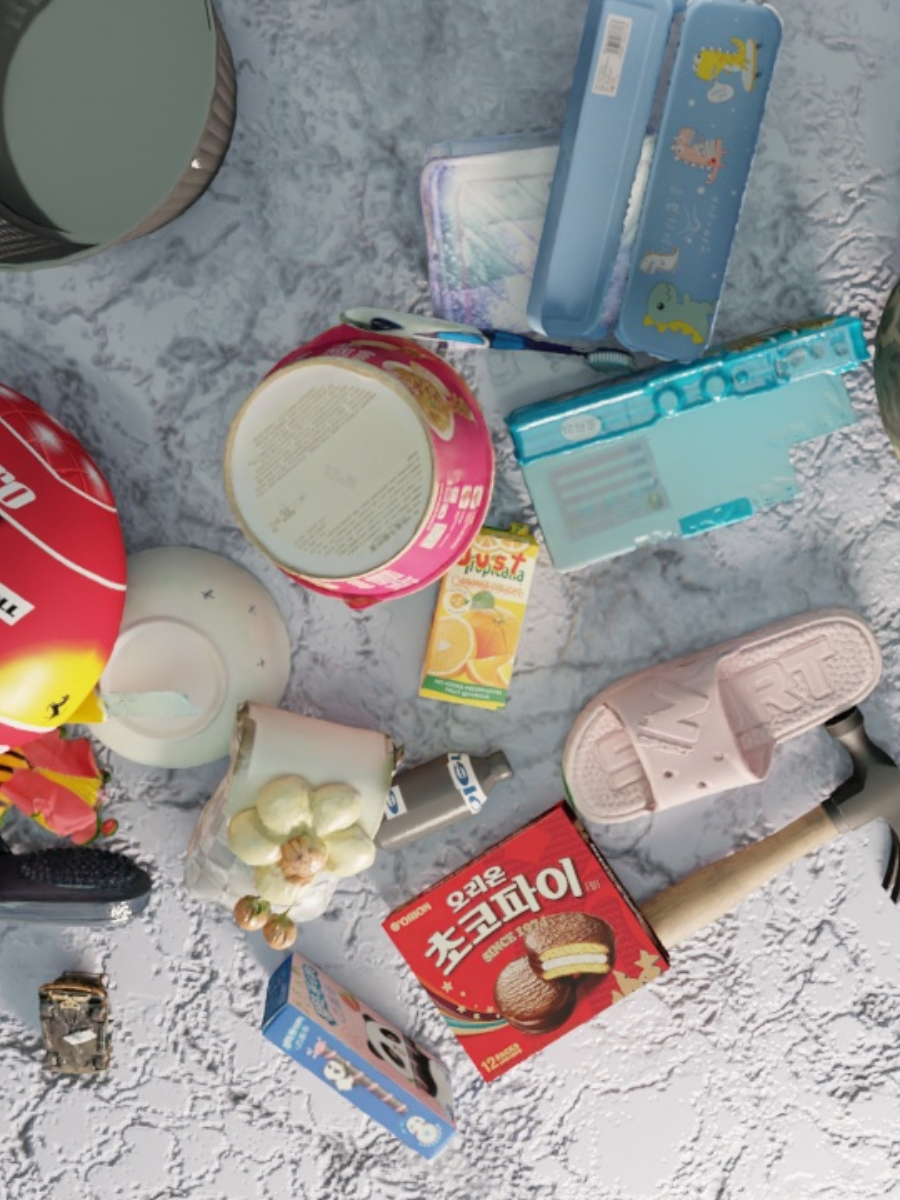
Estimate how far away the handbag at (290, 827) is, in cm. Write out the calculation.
Opposite edges: (357, 727), (273, 949)
Real size across the line of sight: about 15.6 cm
Apparent size = sqrt((357 - 273)^2 + (949 - 727)^2) = 237 px
Focal length: about 1530 px
Depth = focal length * real size / apparent size = 1530 * 15.6 / 237 = 100.7 cm
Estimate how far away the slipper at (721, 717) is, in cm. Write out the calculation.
Opposite edges: (561, 772), (881, 661)
Real size across the line of sight: about 23.1 cm
Apparent size = sqrt((881 - 561)^2 + (772 - 661)^2) = 339 px
Depth = focal length * real size / apparent size = 1530 * 23.1 / 339 = 104.3 cm
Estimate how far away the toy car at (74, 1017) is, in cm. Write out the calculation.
Opposite edges: (74, 971), (74, 1075)
Real size across the line of sight: about 7.3 cm
Apparent size = 1075 - 971 = 104 px
Depth = focal length * real size / apparent size = 1530 * 7.3 / 104 = 107.4 cm
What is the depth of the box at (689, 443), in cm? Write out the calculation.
Opposite edges: (517, 462), (871, 355)
Real size across the line of sight: about 23.8 cm
Apparent size = sqrt((871 - 517)^2 + (462 - 355)^2) = 370 px
Depth = focal length * real size / apparent size = 1530 * 23.8 / 370 = 98.4 cm
